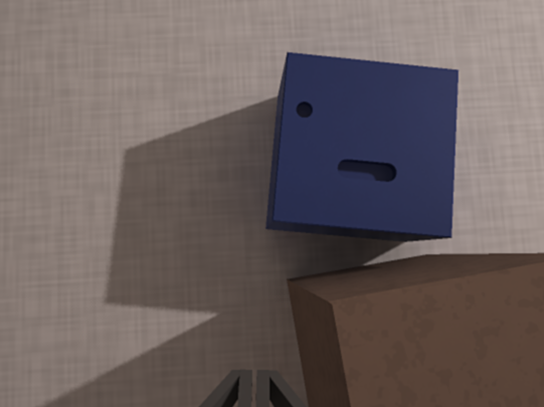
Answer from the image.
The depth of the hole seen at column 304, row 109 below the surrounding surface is 0.004 m.
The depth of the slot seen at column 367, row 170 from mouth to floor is 0.006 m.
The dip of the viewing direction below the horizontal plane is 84°.
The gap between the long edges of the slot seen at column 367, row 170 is 0.007 m.
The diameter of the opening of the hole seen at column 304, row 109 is 0.006 m.
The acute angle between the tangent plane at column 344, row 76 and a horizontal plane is 0°.
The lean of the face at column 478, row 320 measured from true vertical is 90°.
